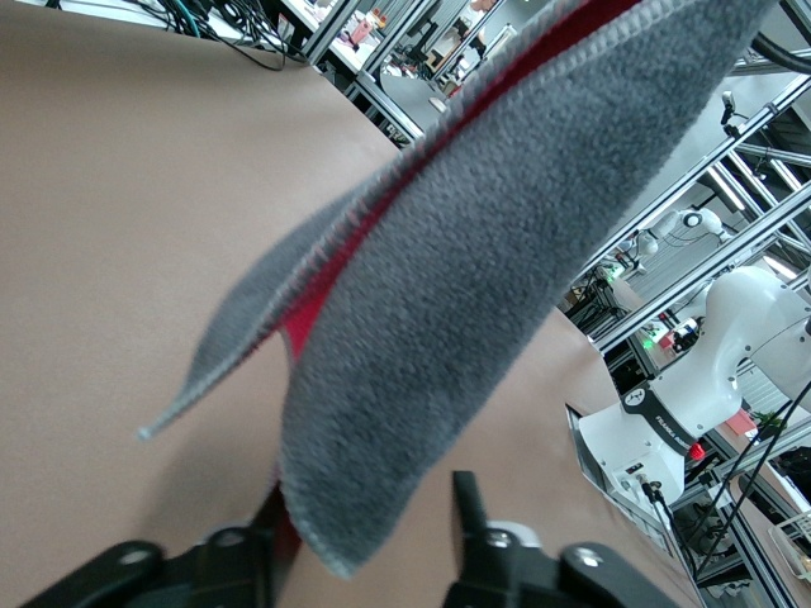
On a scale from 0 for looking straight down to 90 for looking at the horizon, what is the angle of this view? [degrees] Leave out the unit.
67
